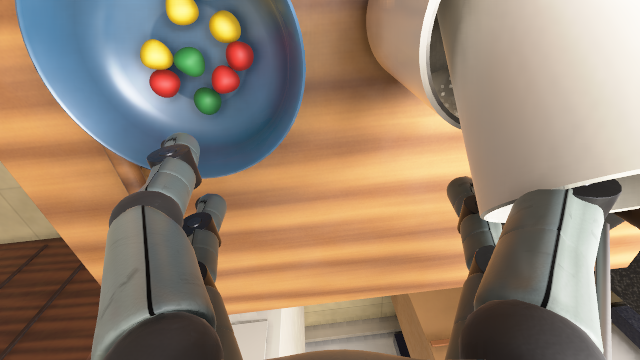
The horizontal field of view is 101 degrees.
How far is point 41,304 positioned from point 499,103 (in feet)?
4.62

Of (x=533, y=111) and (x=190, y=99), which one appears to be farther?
(x=190, y=99)

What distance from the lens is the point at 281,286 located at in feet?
1.04

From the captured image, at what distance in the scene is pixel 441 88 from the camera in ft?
0.56

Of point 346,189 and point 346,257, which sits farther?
point 346,257

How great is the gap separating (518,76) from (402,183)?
183 mm

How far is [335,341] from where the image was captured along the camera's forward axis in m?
1.72

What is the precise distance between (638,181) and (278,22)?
179mm

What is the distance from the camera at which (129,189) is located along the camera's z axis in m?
0.22

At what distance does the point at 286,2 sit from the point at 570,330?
0.15 m

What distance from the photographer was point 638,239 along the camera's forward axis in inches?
12.69

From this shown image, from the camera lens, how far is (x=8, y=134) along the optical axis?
202mm

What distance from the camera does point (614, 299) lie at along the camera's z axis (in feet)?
5.75

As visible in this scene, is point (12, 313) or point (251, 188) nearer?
point (251, 188)

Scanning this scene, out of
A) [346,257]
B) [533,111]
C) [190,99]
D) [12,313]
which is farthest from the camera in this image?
[12,313]

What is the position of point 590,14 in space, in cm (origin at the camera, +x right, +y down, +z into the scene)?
(6.7, -4.1, 6.6)

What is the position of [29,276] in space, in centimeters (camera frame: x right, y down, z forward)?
(-114.5, 38.0, 104.3)

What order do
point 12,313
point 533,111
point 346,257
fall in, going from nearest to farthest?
point 533,111 → point 346,257 → point 12,313

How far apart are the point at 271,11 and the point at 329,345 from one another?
1935 millimetres

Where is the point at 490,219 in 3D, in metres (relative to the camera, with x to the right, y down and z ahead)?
(0.065, 0.015, 0.102)

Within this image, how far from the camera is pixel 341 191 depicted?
0.828 feet

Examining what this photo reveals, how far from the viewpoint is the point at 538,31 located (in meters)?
0.07

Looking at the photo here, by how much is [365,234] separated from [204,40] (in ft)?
0.73
